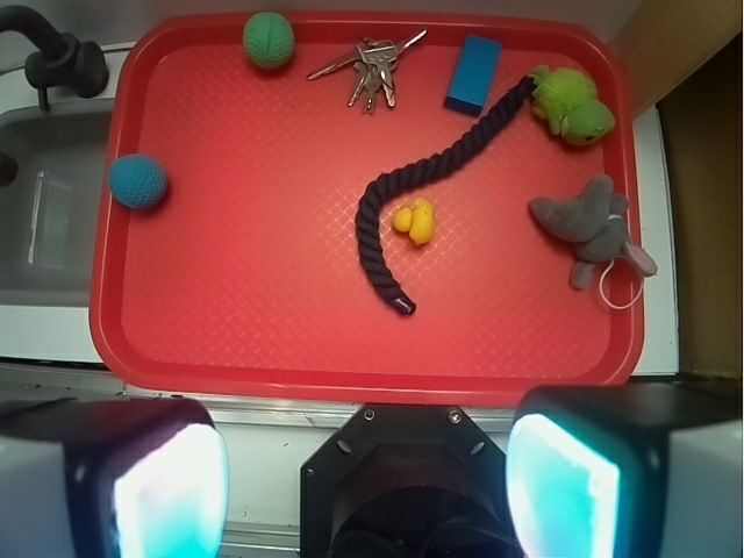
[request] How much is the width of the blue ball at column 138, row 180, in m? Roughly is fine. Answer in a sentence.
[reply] The breadth of the blue ball at column 138, row 180 is about 0.04 m.
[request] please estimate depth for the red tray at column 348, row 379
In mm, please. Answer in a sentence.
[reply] The red tray at column 348, row 379 lies at roughly 288 mm from the camera.
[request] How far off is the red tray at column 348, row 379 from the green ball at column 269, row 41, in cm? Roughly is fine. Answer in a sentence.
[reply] Taking depth into account, the green ball at column 269, row 41 and the red tray at column 348, row 379 are 27 cm apart.
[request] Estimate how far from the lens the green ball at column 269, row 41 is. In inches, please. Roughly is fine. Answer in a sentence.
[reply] From the lens, the green ball at column 269, row 41 is about 12 in away.
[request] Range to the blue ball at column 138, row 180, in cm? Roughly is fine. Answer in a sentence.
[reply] From the lens, the blue ball at column 138, row 180 is about 29 cm away.
